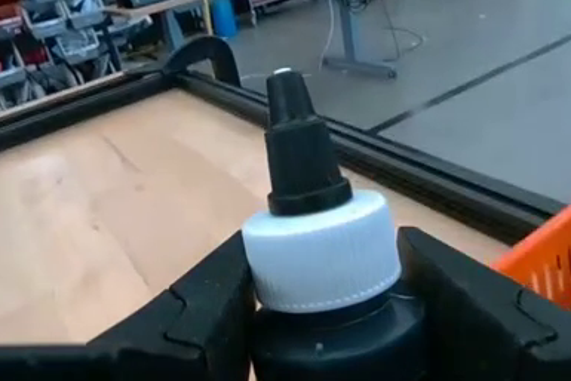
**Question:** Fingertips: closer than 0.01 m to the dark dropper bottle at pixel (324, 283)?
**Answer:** no

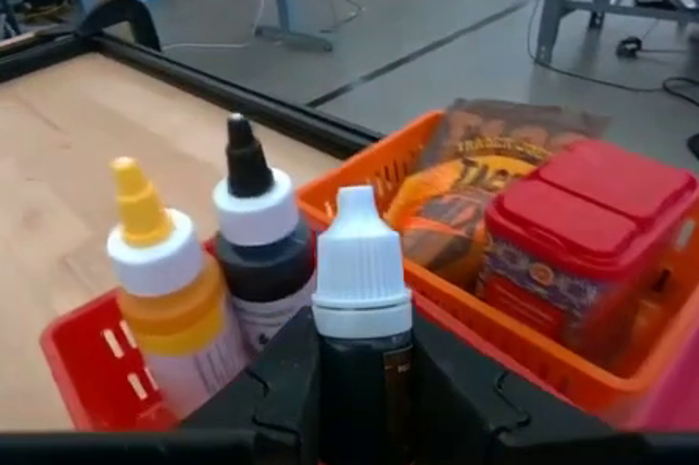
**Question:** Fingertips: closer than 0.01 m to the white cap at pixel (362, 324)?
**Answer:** no

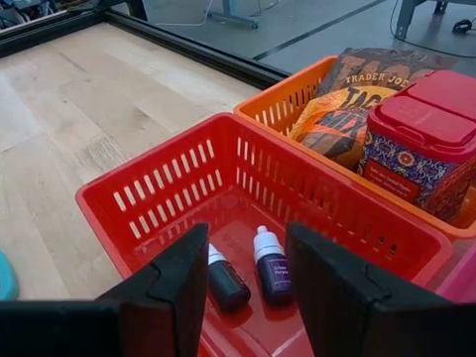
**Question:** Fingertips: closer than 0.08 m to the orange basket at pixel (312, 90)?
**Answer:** no

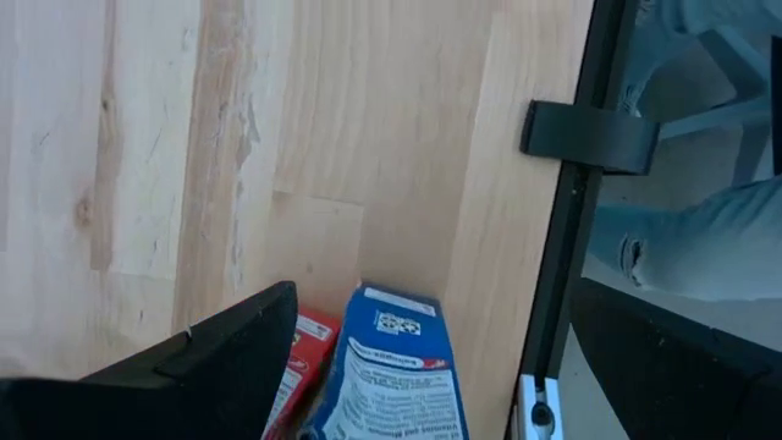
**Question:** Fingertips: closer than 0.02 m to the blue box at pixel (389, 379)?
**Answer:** no

